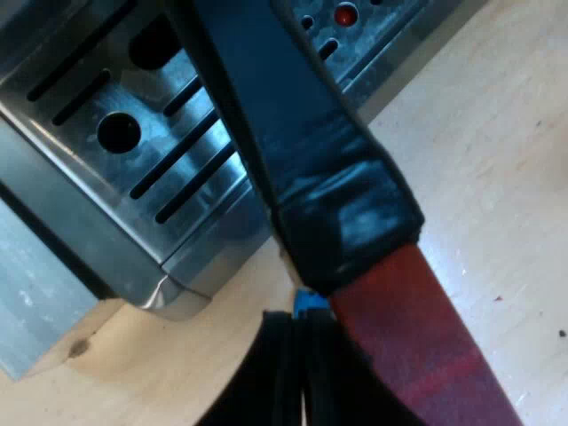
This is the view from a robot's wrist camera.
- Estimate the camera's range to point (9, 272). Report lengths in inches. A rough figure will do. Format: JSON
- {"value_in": 9}
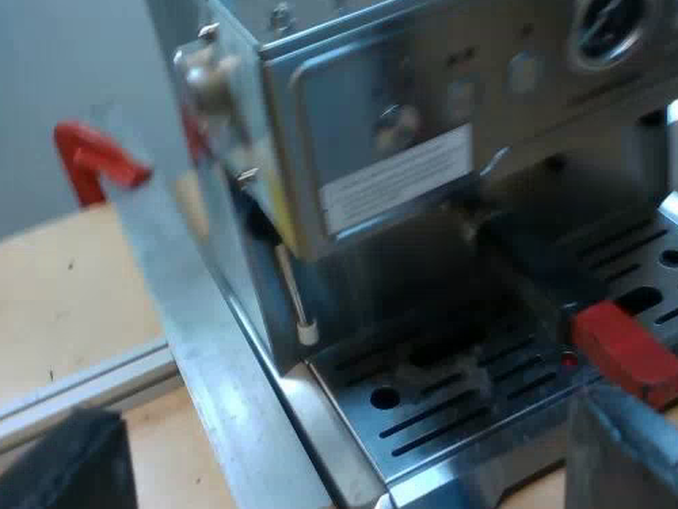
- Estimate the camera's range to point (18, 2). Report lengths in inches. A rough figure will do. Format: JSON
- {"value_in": 32}
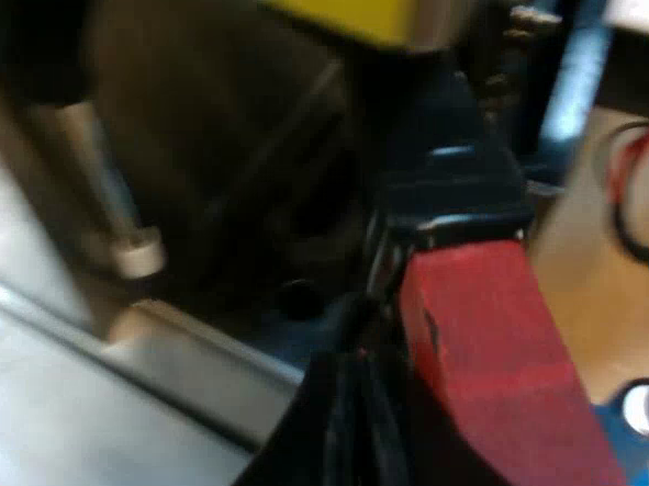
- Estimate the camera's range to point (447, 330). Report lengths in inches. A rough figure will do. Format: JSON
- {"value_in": 4}
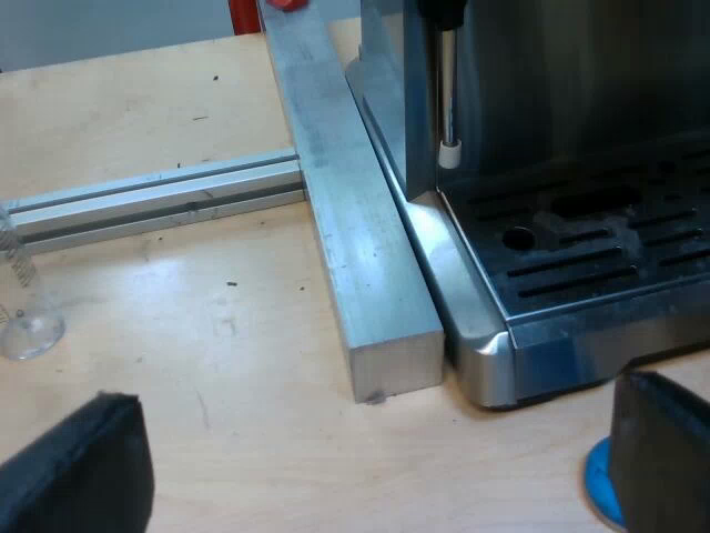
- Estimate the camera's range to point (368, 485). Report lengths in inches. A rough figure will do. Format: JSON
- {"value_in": 14}
